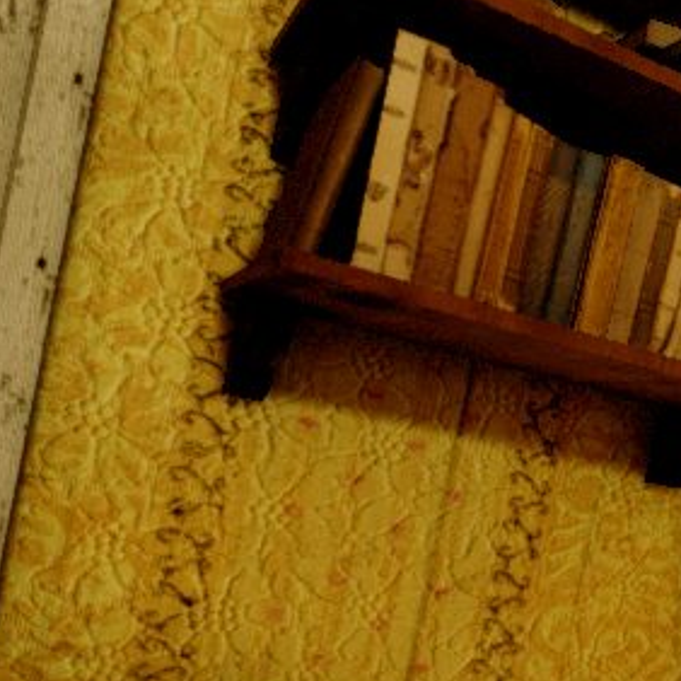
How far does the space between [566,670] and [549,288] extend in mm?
640

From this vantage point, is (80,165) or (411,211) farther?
(80,165)

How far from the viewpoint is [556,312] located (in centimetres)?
87

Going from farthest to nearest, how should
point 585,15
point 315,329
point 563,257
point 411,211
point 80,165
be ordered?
point 585,15 > point 315,329 > point 80,165 > point 563,257 > point 411,211

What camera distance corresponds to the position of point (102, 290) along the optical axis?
3.08ft

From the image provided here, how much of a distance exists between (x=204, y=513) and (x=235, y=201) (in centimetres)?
39

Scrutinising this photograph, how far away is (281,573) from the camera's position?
0.99 metres

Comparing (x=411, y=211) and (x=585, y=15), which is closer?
(x=411, y=211)

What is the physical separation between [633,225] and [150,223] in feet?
1.87

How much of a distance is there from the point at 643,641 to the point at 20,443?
981mm

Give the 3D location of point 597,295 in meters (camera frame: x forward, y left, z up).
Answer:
(0.87, -0.29, 0.05)

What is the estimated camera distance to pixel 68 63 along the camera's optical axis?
0.89 metres

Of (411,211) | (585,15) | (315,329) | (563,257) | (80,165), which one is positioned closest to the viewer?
(411,211)

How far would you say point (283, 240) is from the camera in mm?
798

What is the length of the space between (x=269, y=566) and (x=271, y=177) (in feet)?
1.64

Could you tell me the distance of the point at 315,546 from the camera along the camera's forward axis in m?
1.01

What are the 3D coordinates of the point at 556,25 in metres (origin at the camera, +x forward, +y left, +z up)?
(0.83, -0.22, 0.31)

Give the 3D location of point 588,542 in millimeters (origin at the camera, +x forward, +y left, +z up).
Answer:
(1157, -384, -316)

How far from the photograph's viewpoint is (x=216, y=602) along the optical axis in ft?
3.16

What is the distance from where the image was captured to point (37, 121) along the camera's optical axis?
874 millimetres

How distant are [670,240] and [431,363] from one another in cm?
34

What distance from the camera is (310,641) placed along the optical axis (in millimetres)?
1003

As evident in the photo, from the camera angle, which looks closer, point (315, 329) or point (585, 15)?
point (315, 329)
